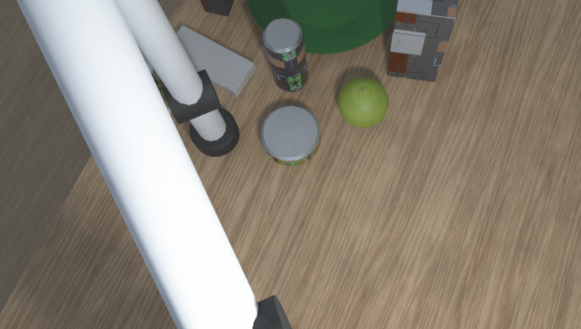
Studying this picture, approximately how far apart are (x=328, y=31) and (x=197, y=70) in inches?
8.30

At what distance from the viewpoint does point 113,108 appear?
0.252 meters

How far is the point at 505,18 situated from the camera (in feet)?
2.849

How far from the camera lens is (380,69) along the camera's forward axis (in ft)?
2.833

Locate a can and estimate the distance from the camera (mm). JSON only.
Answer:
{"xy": [290, 135], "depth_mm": 809}

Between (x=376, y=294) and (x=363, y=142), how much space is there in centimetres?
21.6

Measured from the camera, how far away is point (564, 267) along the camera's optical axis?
75.5 cm

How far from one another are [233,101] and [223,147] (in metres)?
0.090

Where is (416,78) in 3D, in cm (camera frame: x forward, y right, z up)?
(84.9, 18.9, 12.9)

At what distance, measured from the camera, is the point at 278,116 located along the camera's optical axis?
32.26 inches

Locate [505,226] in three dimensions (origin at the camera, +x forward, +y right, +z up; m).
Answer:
(0.778, 0.296, -0.085)

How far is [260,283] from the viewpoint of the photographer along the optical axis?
78.9 cm

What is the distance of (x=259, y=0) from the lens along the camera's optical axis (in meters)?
0.902

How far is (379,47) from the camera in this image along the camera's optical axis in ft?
2.869

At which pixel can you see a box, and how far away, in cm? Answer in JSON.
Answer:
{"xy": [216, 61], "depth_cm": 86.9}
